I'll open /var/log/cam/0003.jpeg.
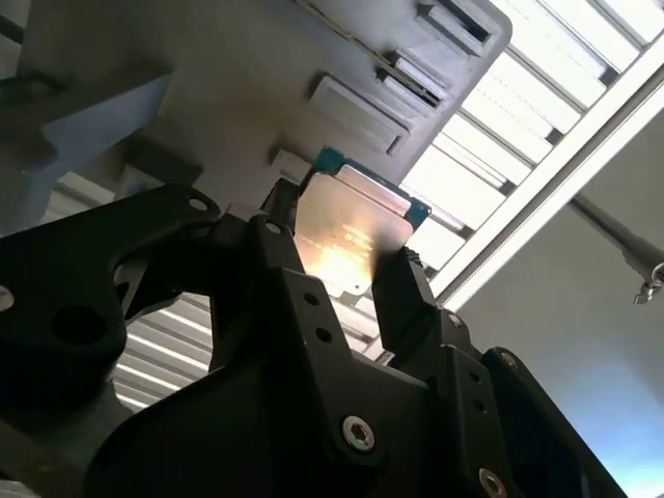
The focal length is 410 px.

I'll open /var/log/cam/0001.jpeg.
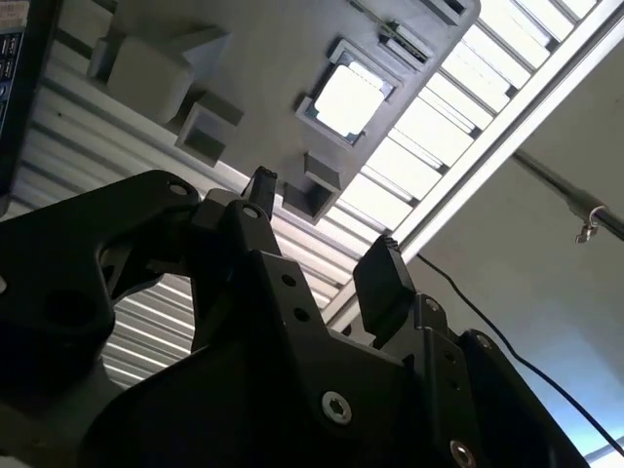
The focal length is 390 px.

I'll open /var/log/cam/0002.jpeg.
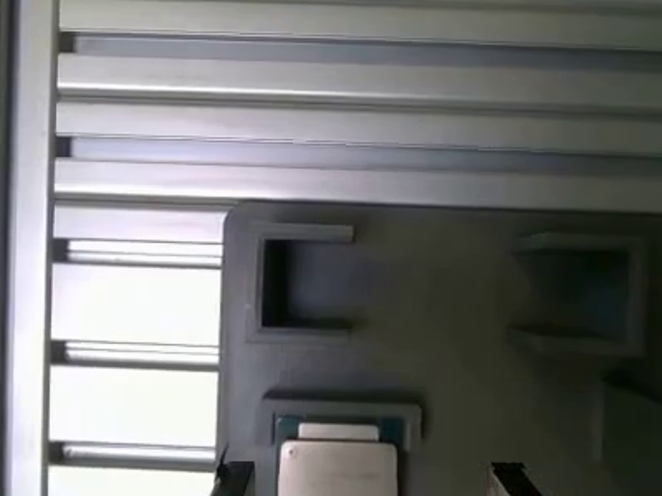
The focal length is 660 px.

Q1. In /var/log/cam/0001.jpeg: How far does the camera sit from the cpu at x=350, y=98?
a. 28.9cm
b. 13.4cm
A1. a

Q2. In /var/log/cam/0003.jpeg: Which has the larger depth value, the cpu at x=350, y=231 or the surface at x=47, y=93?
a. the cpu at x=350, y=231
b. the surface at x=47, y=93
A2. b

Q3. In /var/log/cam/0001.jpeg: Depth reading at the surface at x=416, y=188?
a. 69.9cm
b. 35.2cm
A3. b

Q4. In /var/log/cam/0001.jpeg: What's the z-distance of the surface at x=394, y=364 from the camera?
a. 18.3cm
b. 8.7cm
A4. b

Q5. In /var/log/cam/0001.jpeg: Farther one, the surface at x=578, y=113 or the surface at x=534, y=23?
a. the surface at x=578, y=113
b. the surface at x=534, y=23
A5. a

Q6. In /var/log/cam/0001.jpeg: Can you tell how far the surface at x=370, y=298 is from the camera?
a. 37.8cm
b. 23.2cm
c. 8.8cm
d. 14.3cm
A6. d

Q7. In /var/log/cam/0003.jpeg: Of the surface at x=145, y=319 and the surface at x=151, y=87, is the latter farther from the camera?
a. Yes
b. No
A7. b

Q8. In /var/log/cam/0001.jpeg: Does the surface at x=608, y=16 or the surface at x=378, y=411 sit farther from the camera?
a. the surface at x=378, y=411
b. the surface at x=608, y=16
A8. b

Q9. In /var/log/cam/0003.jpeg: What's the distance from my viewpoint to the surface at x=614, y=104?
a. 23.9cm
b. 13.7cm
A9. a

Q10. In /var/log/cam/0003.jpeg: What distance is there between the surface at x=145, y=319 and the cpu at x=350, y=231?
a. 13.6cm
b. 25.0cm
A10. b

